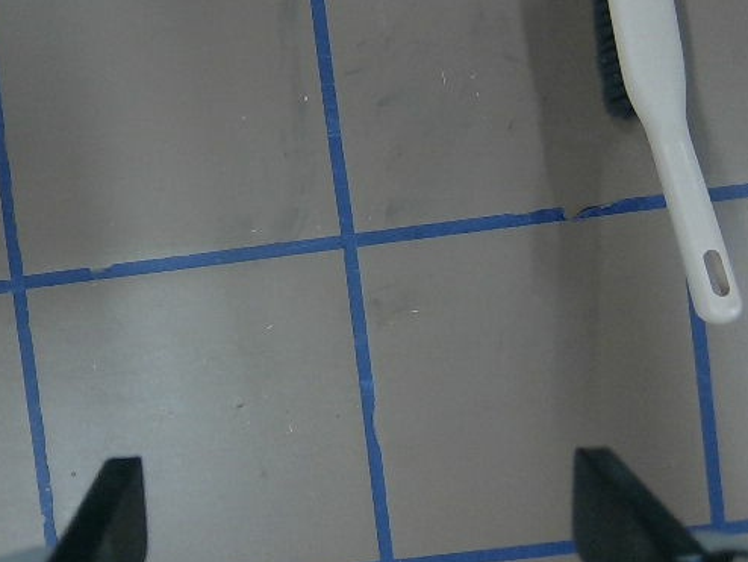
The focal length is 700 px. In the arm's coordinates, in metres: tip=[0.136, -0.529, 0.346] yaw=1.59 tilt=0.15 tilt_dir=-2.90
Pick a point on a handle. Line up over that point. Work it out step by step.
Handle: pixel (713, 288)
Spot straight below the gripper: (339, 316)
Offset right in the picture ~ 0.218 m
Offset up in the picture ~ 0.022 m
Picture right, in the arm's axes = (cos(yaw), sin(yaw)) = (cos(1.59), sin(1.59)) = (-0.019, 1.000)
Picture up, in the arm's axes = (-sin(yaw), cos(yaw)) = (-1.000, -0.019)
Move = offset right * picture right + offset up * picture up = 0.218 * (-0.019, 1.000) + 0.022 * (-1.000, -0.019) = (-0.026, 0.218) m
New position = tip + move = (0.136, -0.529) + (-0.026, 0.218) = (0.110, -0.311) m
Length of the move = sqrt((-0.026)**2 + 0.218**2) = 0.220 m
Already lined up (within 0.02 m)? 0.220 >= 0.02, so no
